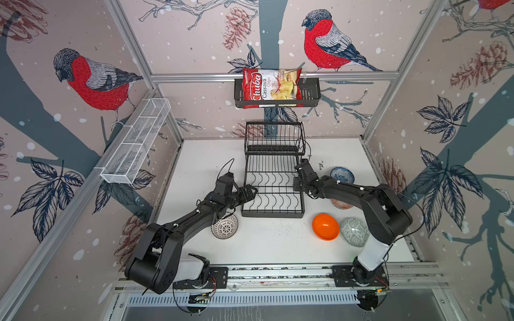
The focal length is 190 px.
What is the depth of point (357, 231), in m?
0.847
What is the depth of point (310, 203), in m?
0.948
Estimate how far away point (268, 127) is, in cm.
122.8
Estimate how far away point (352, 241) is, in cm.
82.4
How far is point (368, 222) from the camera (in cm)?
51.2
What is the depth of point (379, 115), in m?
1.144
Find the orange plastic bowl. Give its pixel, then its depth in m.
(325, 226), 0.863 m
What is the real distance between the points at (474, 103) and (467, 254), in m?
0.506
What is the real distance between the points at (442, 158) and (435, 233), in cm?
30.4
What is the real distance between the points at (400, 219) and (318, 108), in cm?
78.9
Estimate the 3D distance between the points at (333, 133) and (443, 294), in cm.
88.8
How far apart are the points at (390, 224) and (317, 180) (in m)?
0.276
